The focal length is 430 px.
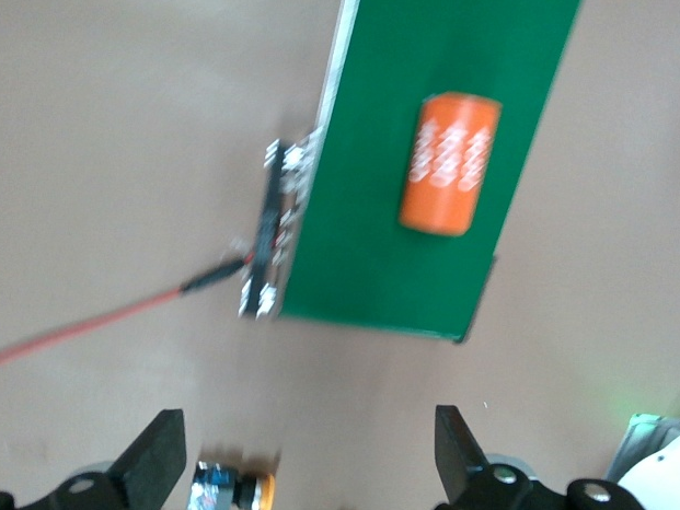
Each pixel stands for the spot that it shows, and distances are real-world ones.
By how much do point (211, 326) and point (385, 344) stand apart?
6.36 inches

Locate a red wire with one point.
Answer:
(85, 323)

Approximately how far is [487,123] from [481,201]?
61mm

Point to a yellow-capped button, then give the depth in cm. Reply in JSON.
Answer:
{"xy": [232, 496], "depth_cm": 39.8}

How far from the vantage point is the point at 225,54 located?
1.001ft

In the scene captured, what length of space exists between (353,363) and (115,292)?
217 mm

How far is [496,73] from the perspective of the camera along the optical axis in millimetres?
280

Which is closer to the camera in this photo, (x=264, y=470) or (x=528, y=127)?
(x=528, y=127)

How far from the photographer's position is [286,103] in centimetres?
32.4

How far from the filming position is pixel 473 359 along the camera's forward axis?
1.422 feet

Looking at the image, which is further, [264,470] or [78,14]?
[264,470]

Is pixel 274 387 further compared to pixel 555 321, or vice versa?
pixel 555 321

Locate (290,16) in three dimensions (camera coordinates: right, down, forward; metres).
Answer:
(-0.036, -0.173, 0.307)

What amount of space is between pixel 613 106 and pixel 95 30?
42.5cm

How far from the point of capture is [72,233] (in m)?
0.320

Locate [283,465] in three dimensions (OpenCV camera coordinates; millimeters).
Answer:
(-57, 212, 424)

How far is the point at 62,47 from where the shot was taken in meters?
0.284

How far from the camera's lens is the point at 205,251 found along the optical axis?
1.130 feet

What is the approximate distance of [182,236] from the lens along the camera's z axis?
33.7cm
